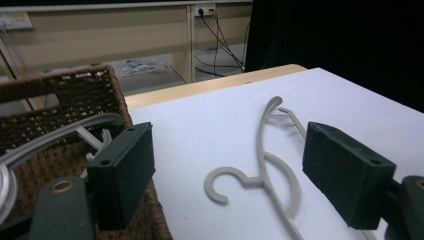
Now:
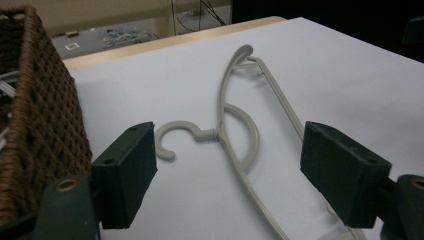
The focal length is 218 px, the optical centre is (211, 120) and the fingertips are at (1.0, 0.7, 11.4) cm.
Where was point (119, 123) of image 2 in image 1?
[173, 165]
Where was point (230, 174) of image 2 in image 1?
[278, 220]
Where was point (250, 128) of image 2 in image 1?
[290, 177]
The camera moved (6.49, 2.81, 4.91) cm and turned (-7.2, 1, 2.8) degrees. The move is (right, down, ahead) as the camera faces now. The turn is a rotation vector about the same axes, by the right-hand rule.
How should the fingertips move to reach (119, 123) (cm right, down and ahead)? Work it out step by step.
In image 1: (173, 165)
Lens distortion: small
With the camera's turn undone = (173, 165) rotated by (7.2, -1, -2.8) degrees = (171, 139)
Shift in x = 171 - 119 = 52 px
Pixels from centre = 171 - 211 = -40 px
Depth = (focal length * move right - pixels from centre * move ahead) / shift = (218 * 6.49 - (-40) * 4.91) / 52 = (1414.82 - (-196.4)) / 52 = 1611.22 / 52 = 31.0 cm
Right of the camera = (x - centre x) * depth / focal length = (119 - 211) * 31.0 / 218 = -13.1 cm
Down from the camera = (y - centre y) * depth / focal length = (123 - 120) * 31.0 / 218 = 0.4 cm
Offset = (right, down, depth) - fingertips = (-13.1, 0.4, 31.0) - (1.0, 0.7, 11.4) = (-14.1, -0.3, 19.6) cm
Would the fingertips close on that exact spot? no
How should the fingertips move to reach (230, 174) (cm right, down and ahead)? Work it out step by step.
In image 1: (278, 220)
Lens distortion: small
With the camera's turn undone = (278, 220) rotated by (7.2, -1, -2.8) degrees = (275, 185)
Shift in x = 275 - 230 = 45 px
Pixels from centre = 275 - 211 = 64 px
Depth = (focal length * move right - pixels from centre * move ahead) / shift = (218 * 6.49 - 64 * 4.91) / 45 = (1414.82 - 314.24) / 45 = 1100.58 / 45 = 24.5 cm
Right of the camera = (x - centre x) * depth / focal length = (230 - 211) * 24.5 / 218 = 2.1 cm
Down from the camera = (y - centre y) * depth / focal length = (174 - 120) * 24.5 / 218 = 6.1 cm
Offset = (right, down, depth) - fingertips = (2.1, 6.1, 24.5) - (1.0, 0.7, 11.4) = (1.1, 5.4, 13.1) cm
Would the fingertips close on that exact spot? no
